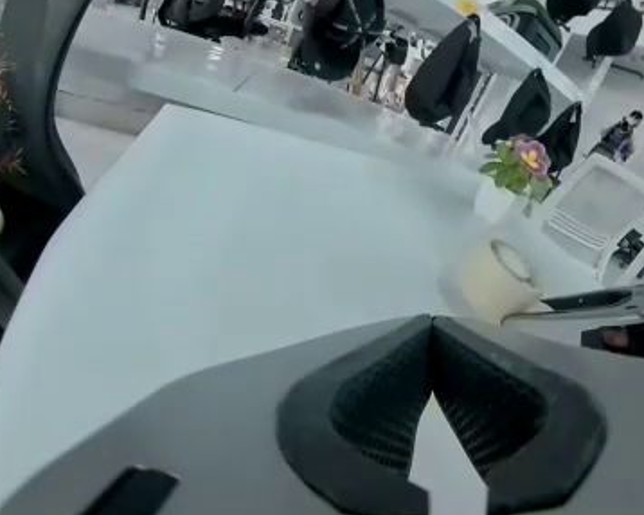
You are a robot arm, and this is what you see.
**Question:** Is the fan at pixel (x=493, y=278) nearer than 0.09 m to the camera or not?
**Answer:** Nope

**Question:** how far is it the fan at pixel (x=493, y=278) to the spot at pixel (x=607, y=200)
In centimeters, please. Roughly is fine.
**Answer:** About 108 cm

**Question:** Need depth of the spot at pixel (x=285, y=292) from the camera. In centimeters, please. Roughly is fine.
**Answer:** About 20 cm

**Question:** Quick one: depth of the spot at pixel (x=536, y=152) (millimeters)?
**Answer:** About 295 mm

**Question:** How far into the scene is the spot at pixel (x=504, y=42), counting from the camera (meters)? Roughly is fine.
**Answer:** About 0.41 m

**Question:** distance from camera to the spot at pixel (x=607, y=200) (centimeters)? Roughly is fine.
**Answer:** About 65 cm

